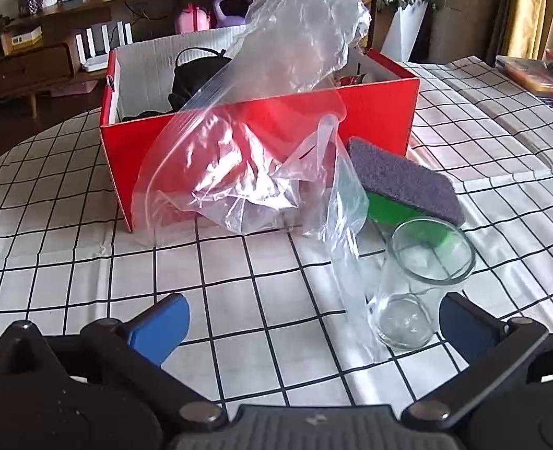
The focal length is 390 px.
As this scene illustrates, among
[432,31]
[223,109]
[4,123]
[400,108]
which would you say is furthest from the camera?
[432,31]

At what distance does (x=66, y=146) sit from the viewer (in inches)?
17.35

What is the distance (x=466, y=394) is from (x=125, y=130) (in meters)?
0.268

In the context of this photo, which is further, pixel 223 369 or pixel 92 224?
pixel 92 224

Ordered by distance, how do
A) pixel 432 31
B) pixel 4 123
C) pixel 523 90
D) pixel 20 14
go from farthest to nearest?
1. pixel 432 31
2. pixel 4 123
3. pixel 20 14
4. pixel 523 90

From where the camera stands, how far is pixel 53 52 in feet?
4.461

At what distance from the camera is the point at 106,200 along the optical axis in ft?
1.192

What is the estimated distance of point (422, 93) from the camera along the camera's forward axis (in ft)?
1.772

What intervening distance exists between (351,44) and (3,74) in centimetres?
175.9

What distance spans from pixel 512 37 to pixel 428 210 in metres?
1.647

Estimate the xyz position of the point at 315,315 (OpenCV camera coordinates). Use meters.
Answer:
(0.027, 0.064, 0.269)

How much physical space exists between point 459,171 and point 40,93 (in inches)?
80.52

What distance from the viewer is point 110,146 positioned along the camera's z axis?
0.270 meters

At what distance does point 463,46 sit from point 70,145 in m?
1.838

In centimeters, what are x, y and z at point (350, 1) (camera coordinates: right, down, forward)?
(5.7, -18.2, 27.8)

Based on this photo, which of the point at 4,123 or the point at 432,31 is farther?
the point at 432,31

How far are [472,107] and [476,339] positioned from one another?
0.505 m

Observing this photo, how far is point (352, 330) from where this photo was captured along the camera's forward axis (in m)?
0.259

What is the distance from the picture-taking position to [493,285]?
0.280m

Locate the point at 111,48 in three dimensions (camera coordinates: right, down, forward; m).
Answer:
(-0.792, -0.805, 1.581)

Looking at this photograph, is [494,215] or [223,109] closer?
[223,109]

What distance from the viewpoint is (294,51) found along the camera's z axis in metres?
0.308

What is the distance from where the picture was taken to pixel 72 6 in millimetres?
1325
